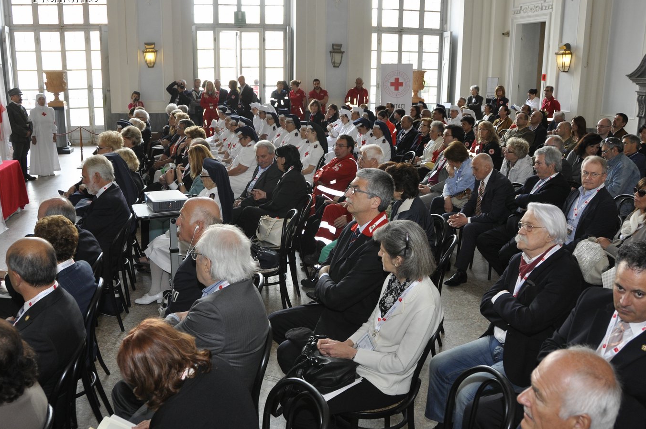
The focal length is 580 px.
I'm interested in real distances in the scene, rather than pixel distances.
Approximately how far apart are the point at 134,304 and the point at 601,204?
390 cm

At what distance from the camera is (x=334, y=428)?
8.74ft

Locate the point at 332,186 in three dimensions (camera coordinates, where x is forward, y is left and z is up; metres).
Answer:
(6.98, -0.11, 0.33)

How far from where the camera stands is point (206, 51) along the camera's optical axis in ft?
53.9

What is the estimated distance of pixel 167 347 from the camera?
74.1 inches

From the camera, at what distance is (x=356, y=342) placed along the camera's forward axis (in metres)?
3.01

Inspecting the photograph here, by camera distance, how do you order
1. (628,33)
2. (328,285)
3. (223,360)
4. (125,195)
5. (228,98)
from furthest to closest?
(228,98) > (628,33) > (125,195) > (328,285) > (223,360)

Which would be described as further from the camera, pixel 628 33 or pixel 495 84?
pixel 495 84

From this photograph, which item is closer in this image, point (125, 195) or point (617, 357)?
point (617, 357)

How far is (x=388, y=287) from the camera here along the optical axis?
2.92m

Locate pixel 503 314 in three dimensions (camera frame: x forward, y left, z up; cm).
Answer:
(290, -89, -50)

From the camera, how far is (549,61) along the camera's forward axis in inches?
528

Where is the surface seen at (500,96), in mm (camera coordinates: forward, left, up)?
(13812, -4179, 2784)

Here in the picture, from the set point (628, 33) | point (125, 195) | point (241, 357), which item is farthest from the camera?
point (628, 33)

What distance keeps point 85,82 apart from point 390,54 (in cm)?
874

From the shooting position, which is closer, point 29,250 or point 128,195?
point 29,250

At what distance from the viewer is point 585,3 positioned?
11.8 meters

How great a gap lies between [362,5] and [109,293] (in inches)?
525

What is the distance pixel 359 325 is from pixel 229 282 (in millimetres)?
940

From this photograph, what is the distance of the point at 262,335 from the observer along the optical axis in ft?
8.38

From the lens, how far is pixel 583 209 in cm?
461

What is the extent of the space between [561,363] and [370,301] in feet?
5.07

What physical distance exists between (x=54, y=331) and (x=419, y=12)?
667 inches
